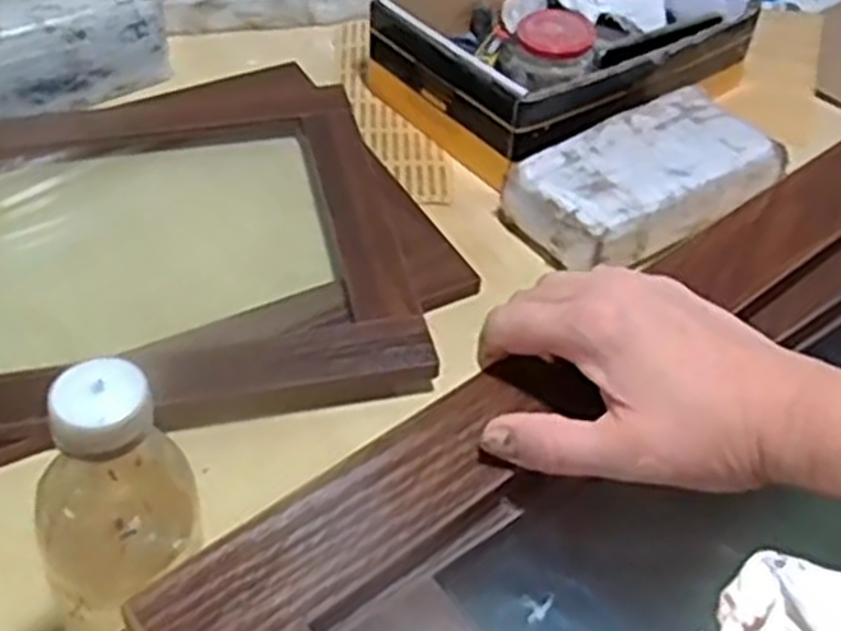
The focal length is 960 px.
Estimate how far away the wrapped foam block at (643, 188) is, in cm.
76.9
